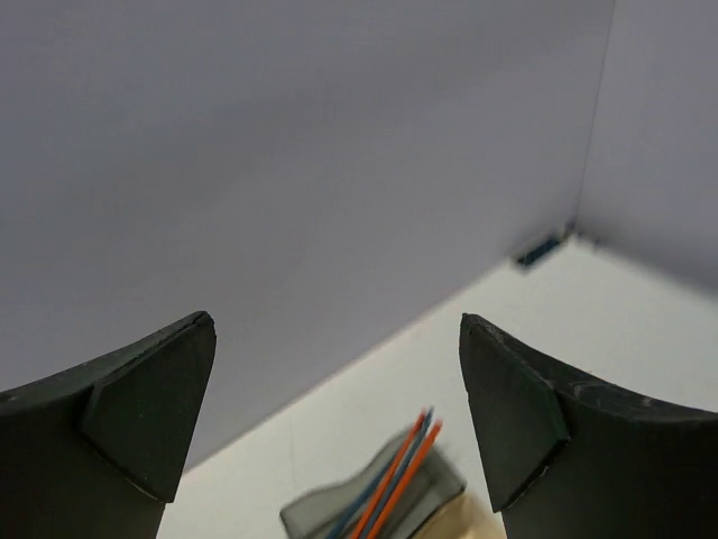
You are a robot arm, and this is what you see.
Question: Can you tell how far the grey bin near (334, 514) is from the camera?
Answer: 44.2 cm.

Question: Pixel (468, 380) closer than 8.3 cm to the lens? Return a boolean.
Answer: False

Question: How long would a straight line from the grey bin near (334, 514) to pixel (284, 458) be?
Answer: 10.8 cm.

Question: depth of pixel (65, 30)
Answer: 28.1 cm.

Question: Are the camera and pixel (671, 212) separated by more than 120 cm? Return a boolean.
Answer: False

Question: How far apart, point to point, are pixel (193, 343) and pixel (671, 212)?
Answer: 71.9 cm.

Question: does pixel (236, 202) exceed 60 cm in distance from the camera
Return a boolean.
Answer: False

